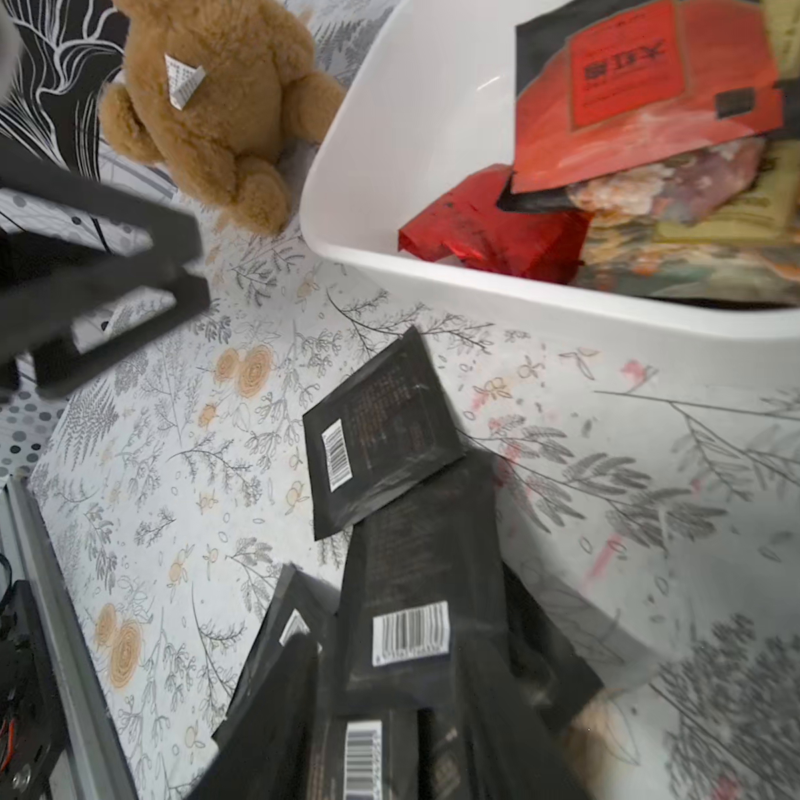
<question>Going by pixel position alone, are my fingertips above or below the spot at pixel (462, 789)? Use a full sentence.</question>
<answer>In the photo, the fingertips are above the spot at pixel (462, 789).</answer>
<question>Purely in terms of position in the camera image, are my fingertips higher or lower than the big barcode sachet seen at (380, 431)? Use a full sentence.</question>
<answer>In the camera image, the fingertips appear lower than the big barcode sachet seen at (380, 431).</answer>
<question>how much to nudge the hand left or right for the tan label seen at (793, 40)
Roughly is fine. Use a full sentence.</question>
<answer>The sideways correction needed to align the end effector with the tan label seen at (793, 40) is 13 centimeters right.</answer>
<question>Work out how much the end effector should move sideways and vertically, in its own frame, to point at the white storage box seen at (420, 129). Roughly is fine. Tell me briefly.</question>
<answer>Shift 2 centimeters right and 10 centimeters up.</answer>
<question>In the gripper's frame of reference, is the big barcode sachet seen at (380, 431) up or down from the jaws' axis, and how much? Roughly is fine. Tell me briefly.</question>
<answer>Move the gripper 3 centimeters down.</answer>
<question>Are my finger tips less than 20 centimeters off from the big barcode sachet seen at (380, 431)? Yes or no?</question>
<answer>yes</answer>
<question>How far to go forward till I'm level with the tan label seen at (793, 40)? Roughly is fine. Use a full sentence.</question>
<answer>The approach-axis offset between the TCP and the tan label seen at (793, 40) is 11 centimeters.</answer>
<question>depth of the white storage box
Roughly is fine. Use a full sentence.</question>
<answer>From where the picture was taken, the white storage box is about 26 centimeters away.</answer>
